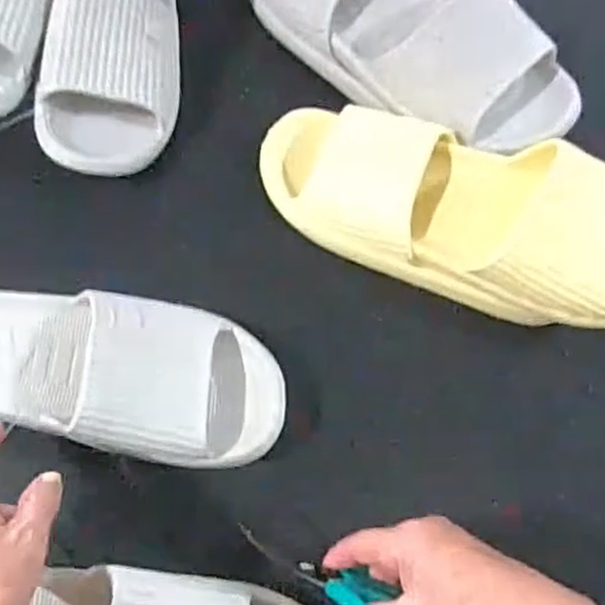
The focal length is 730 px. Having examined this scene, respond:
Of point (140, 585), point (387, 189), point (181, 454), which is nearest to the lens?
point (140, 585)

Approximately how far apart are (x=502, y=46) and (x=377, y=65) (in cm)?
9.5

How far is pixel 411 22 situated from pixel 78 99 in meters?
0.273

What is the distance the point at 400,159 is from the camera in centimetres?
56.9

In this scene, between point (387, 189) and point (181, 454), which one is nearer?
point (181, 454)

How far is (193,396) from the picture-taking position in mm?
494

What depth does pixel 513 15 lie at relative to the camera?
590 mm

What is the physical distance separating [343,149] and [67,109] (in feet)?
0.703

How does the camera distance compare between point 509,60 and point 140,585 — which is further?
point 509,60

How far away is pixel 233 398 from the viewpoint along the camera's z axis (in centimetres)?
51.1

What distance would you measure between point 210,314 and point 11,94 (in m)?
0.240

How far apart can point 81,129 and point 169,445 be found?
0.256 m

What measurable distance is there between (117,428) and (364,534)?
0.171m

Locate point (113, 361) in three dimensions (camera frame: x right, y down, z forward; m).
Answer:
(-0.125, 0.039, 0.476)

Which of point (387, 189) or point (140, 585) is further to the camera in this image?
point (387, 189)

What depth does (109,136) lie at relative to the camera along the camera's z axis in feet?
1.882

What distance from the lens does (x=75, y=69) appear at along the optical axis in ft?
1.801

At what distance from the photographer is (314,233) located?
1.905 ft

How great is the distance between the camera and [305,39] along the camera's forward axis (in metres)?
0.636

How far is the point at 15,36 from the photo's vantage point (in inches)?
21.64

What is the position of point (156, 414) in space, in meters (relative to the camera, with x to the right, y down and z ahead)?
(-0.098, 0.075, 0.482)

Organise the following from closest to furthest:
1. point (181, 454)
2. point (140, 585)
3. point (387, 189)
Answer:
point (140, 585) → point (181, 454) → point (387, 189)

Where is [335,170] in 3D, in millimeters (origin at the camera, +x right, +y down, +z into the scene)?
(24, -102, 583)
